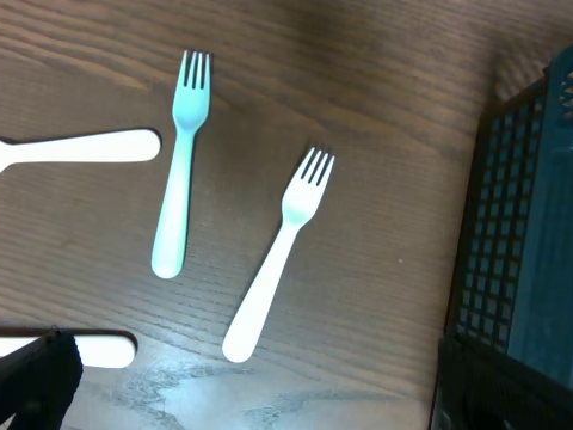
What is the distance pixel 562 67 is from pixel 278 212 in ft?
0.605

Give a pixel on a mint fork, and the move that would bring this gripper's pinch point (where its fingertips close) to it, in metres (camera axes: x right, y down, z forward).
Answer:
(179,167), offset (-0.068, -0.068, 0.178)

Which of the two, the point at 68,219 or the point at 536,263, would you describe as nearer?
the point at 68,219

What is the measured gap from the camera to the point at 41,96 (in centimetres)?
26.6

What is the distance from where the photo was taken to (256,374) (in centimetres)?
27.9

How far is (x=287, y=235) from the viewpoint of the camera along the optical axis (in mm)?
283

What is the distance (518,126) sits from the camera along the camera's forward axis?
0.250 metres

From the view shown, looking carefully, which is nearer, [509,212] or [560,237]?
[509,212]

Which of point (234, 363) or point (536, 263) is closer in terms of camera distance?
point (234, 363)

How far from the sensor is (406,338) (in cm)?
29.3

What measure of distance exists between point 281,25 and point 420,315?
23.9 centimetres

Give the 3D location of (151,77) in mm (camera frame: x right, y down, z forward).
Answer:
(-99, -101, 276)

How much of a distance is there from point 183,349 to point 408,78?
0.855 feet

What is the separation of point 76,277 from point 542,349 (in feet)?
1.129

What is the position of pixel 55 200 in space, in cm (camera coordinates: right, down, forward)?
(-16.6, -1.1, 26.5)

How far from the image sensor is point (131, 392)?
26.8 centimetres

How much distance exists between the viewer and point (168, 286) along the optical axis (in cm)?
27.3

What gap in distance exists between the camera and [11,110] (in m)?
0.263

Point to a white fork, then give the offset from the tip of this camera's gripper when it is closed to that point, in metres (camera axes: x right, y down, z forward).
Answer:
(279, 258), offset (0.003, -0.002, 0.187)
